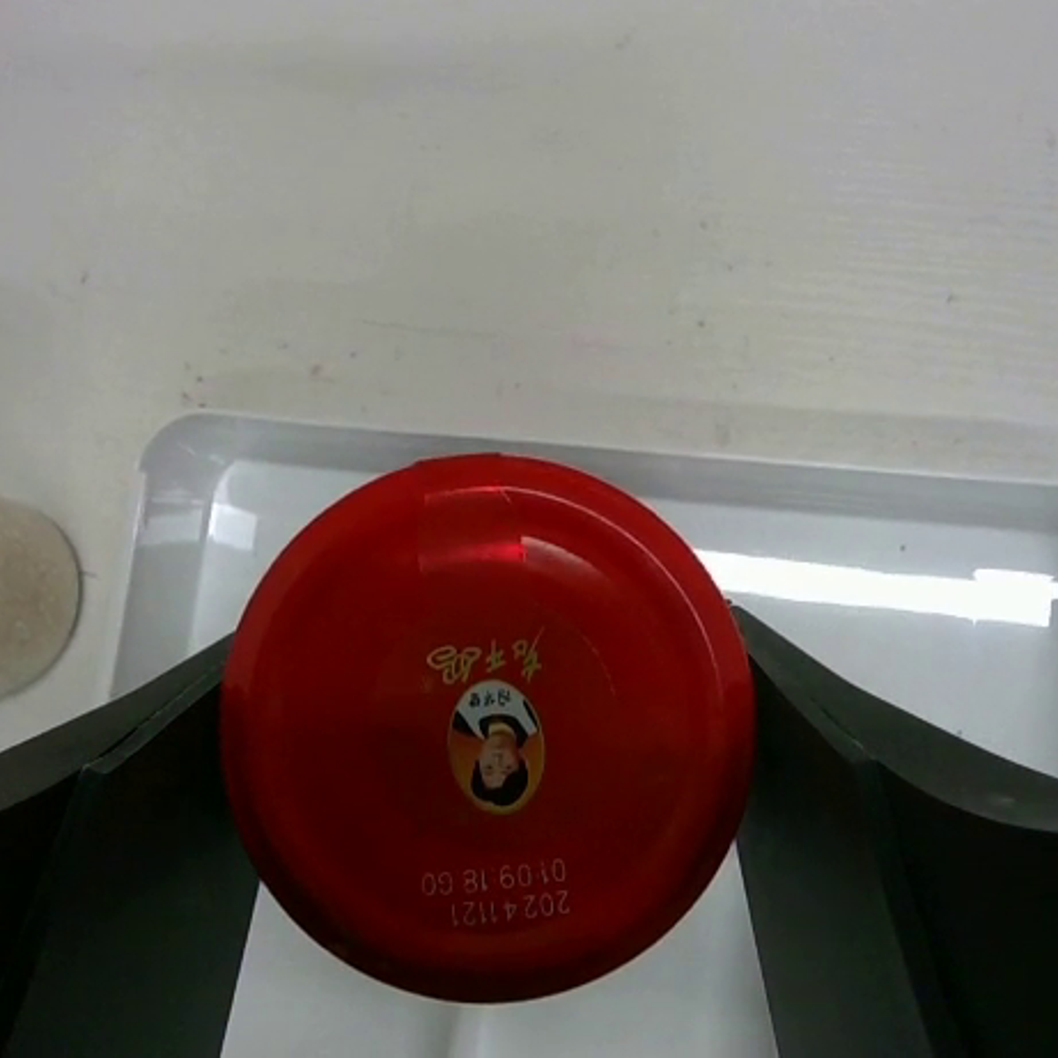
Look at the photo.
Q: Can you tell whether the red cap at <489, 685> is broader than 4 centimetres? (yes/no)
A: Yes
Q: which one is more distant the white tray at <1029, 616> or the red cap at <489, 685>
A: white tray
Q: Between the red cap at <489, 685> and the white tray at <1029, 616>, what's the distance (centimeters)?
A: 19.3
